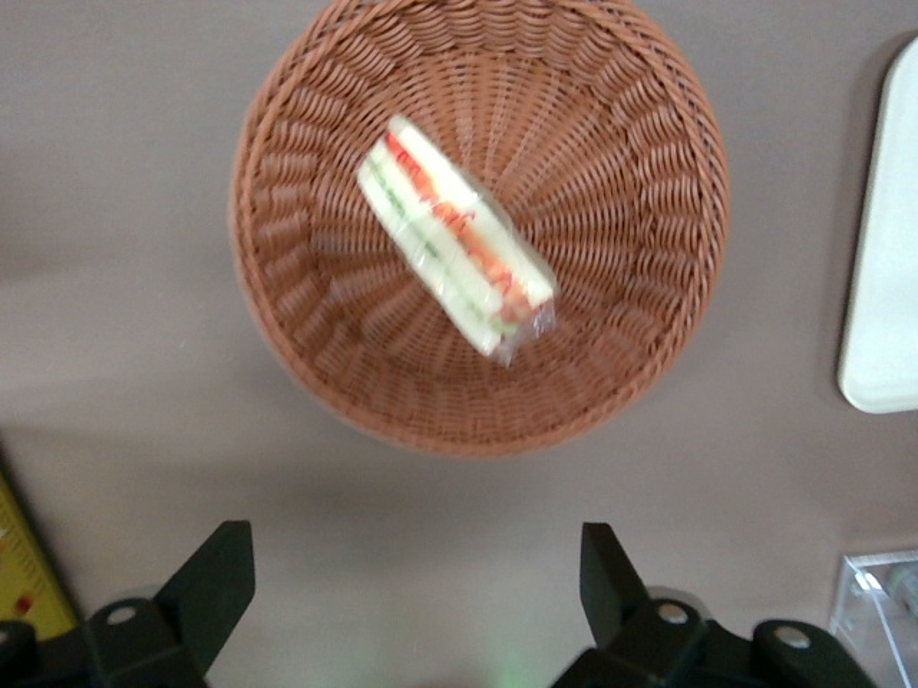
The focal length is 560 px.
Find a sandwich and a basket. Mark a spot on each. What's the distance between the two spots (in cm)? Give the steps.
Sandwich: pixel (455, 258), depth ~ 28.4 cm
Basket: pixel (287, 328), depth ~ 35.5 cm
Offset across the image ~ 11.3 cm
Depth offset = 35.5 - 28.4 = 7.1 cm
Total distance = sqrt(offset across the image**2 + depth offset**2) = sqrt(11.3**2 + 7.1**2) = 13.3 cm
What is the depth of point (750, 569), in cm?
50.2
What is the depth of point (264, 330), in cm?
34.7
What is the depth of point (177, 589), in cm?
11.4
